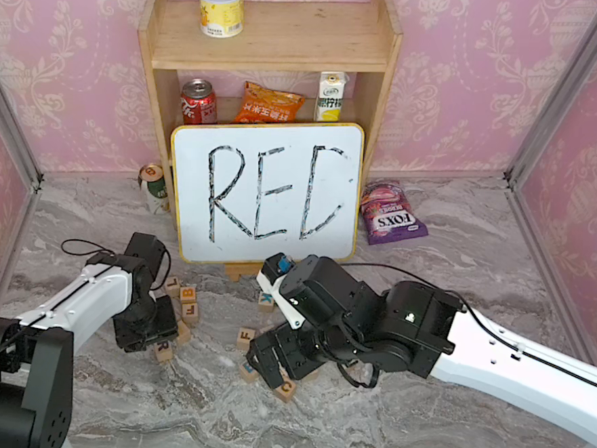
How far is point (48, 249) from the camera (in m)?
1.099
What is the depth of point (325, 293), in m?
0.507
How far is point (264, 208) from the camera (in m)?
0.962
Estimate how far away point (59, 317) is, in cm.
52.8
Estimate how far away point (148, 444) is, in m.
0.844
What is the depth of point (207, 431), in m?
0.855
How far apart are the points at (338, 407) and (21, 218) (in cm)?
85.4
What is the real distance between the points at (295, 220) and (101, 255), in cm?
40.3
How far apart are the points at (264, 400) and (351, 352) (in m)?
0.394
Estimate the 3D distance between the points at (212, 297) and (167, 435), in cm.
27.3
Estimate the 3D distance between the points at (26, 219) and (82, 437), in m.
0.576
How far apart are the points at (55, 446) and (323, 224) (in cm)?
63.1
